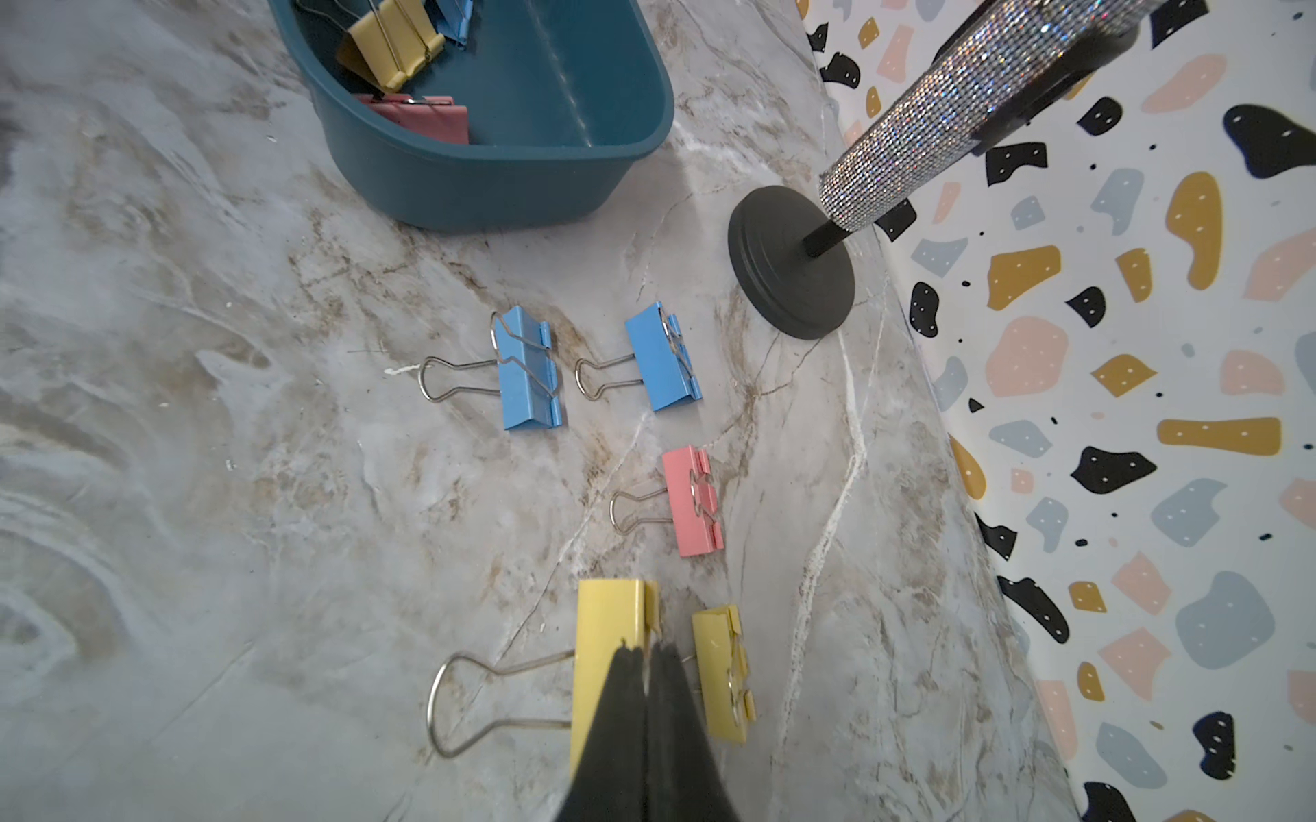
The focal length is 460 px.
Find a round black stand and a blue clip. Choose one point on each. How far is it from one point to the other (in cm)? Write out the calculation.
Round black stand: pixel (797, 286), depth ≈ 31.7 cm
Blue clip: pixel (660, 352), depth ≈ 24.6 cm
Gap across the image ≈ 10.8 cm
Depth gap = 31.7 − 24.6 = 7.1 cm
Total distance = √(gap across the image² + depth gap²) = √(10.8² + 7.1²) = 12.9 cm
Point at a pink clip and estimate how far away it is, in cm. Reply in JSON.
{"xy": [427, 115], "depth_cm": 21.6}
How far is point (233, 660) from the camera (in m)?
0.15
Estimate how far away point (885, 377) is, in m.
0.37
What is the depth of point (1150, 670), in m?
0.33
